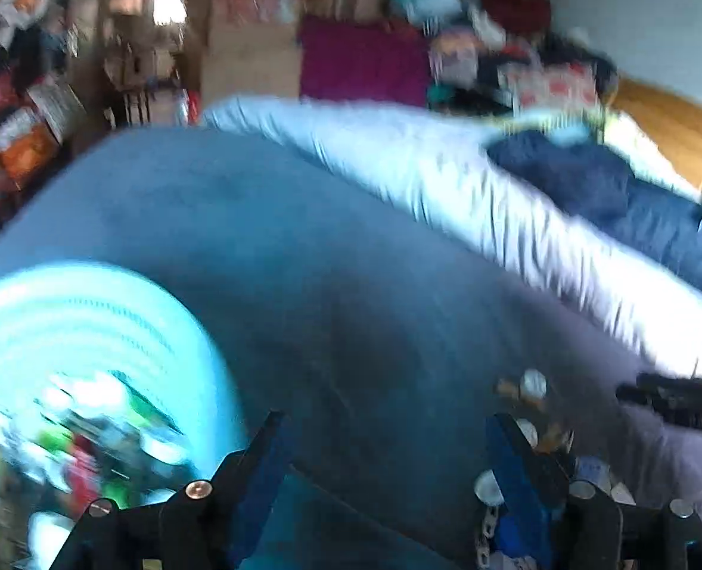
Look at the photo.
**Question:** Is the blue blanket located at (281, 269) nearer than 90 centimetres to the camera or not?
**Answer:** Yes.

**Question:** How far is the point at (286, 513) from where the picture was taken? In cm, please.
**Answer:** 22.4 centimetres.

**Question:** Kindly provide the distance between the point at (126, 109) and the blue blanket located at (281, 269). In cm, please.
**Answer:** 371.9 centimetres.

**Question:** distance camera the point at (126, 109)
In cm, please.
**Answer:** 287.4 centimetres.

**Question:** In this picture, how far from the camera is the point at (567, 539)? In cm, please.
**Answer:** 5.3 centimetres.

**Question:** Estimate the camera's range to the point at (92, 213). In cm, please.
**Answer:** 54.9 centimetres.

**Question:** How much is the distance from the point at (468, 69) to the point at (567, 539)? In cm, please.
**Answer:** 176.0 centimetres.

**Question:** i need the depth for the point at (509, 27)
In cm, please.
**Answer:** 134.1 centimetres.

